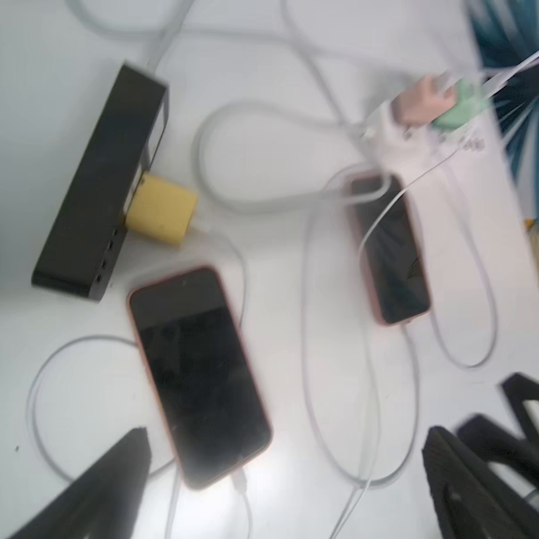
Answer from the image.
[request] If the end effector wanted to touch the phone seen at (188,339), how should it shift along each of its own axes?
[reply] Left: 75 mm / down: 66 mm / forward: 124 mm.
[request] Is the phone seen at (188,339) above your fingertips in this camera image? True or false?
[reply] True.
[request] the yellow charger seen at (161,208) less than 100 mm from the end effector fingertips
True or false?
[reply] False.
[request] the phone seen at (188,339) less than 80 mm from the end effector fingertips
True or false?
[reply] False.
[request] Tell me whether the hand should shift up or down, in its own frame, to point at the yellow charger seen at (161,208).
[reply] Up.
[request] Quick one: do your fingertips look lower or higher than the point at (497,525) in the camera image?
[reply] Higher.
